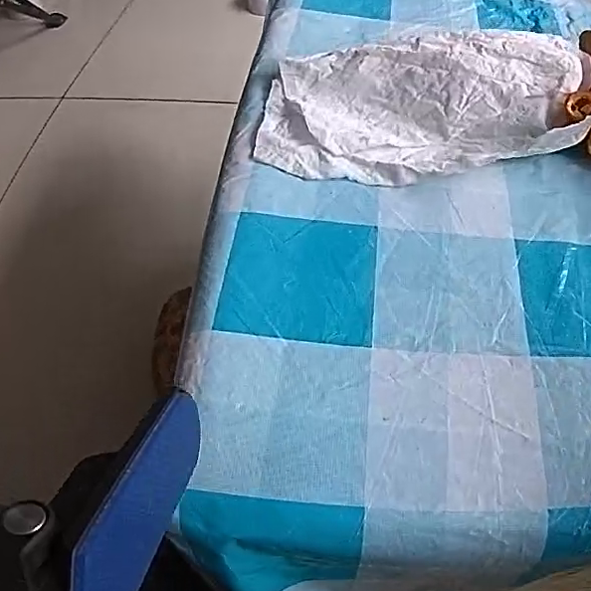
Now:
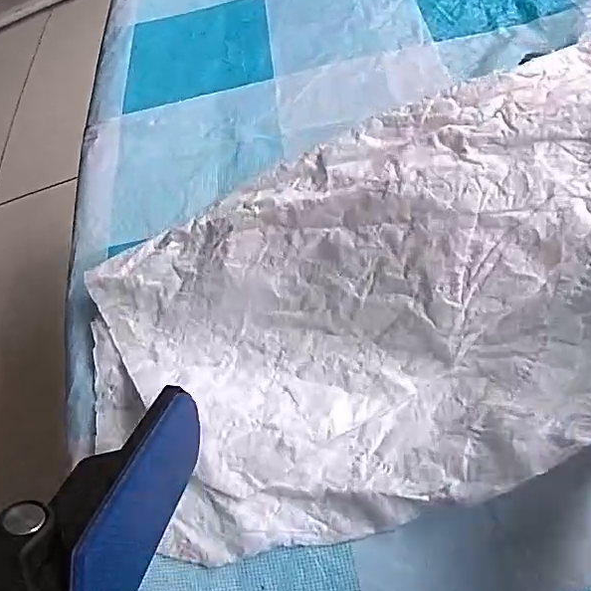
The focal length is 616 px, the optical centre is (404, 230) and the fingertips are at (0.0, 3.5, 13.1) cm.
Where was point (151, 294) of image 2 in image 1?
[314, 73]
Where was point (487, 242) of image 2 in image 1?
[480, 88]
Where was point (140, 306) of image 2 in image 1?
[305, 77]
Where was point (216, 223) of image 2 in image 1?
[360, 51]
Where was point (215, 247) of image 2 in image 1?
[356, 60]
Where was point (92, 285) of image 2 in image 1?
[282, 62]
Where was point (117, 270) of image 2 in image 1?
[298, 59]
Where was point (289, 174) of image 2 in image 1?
[401, 41]
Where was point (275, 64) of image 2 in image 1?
[392, 15]
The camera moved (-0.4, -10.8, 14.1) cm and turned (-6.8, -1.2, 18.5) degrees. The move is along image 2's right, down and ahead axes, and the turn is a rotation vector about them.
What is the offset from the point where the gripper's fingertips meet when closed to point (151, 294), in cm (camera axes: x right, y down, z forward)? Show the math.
Same point in image 1: (314, 73)
Lens distortion: large, but it mostly cancels out here
With the camera's turn undone = (314, 73) rotated by (6.8, 1.2, -18.5) degrees = (266, 31)
Shift in y = 31 - 294 = -263 px
Pixels from centre = 31 - 230 = -199 px
Depth = (focal length * move down - pixels from centre * move ahead) / shift = (616 * (-10.8) - (-199) * 14.1) / (-263) = (-6652.8 - (-2805.9)) / (-263) = -3846.9 / (-263) = 14.6 cm
Right of the camera: about -6.4 cm
Down from the camera: about 1.6 cm
Offset = (right, down, depth) - fingertips = (-6.4, 1.6, 14.6) - (0.0, 3.5, 13.1) = (-6.4, -1.9, 1.5) cm
Between the fingers? no
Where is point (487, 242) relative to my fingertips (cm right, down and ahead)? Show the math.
Same point in image 1: (480, 88)
Lens distortion: small
With the camera's turn undone = (480, 88) rotated by (6.8, 1.2, -18.5) degrees = (433, -11)
Shift in y = -11 - 242 = -253 px
Pixels from centre = -11 - 230 = -241 px
Depth = (focal length * move down - pixels from centre * move ahead) / shift = (616 * (-10.8) - (-241) * 14.1) / (-253) = (-6652.8 - (-3398.1)) / (-253) = -3254.7 / (-253) = 12.9 cm
Right of the camera = (x - centre x) * depth / focal length = (487 - 404) * 12.9 / 616 = 1.7 cm
Down from the camera = (y - centre y) * depth / focal length = (242 - 230) * 12.9 / 616 = 0.3 cm
Offset = (right, down, depth) - fingertips = (1.7, 0.3, 12.9) - (0.0, 3.5, 13.1) = (1.7, -3.2, -0.2) cm
Between the fingers? no
